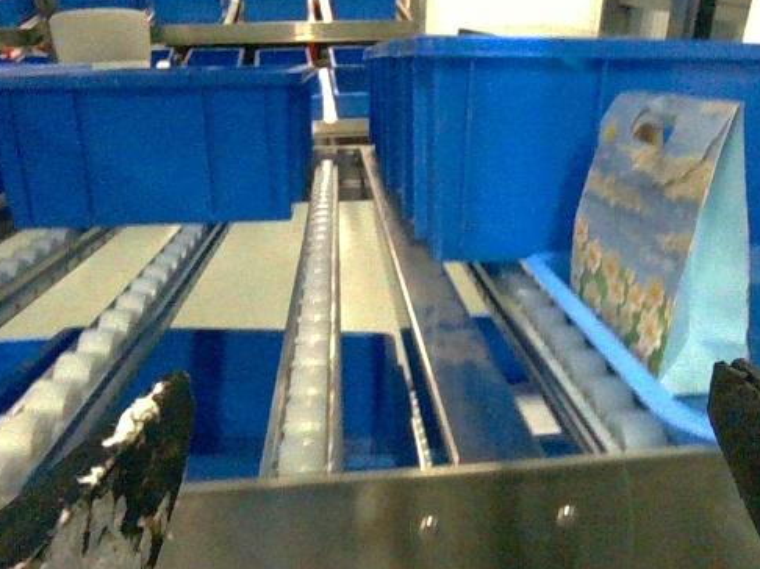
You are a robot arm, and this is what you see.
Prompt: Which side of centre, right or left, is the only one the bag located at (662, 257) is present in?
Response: right

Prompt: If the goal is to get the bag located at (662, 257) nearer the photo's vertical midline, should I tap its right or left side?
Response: right

